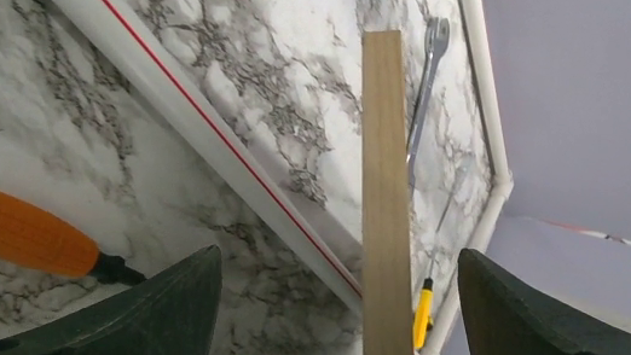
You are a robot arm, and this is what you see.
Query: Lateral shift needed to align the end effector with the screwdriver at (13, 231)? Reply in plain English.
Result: Best guess: 5.6 inches left.
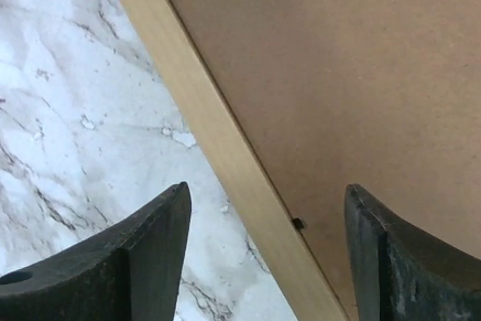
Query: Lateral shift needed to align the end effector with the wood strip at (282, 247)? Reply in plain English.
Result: Best guess: 0.2 inches right.
